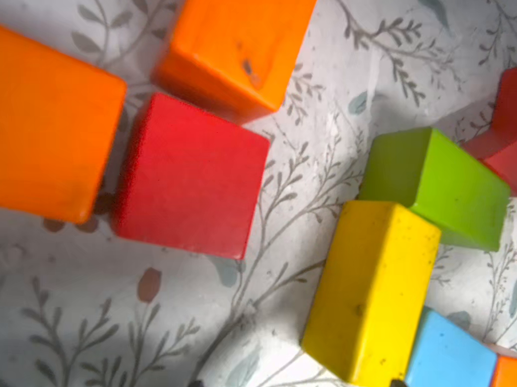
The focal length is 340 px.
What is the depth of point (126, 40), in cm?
9.3
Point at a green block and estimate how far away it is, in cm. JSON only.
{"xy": [422, 173], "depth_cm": 11.8}
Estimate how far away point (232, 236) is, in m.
0.082
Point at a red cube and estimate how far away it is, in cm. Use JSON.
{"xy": [190, 179], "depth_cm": 7.6}
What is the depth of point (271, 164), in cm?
11.9
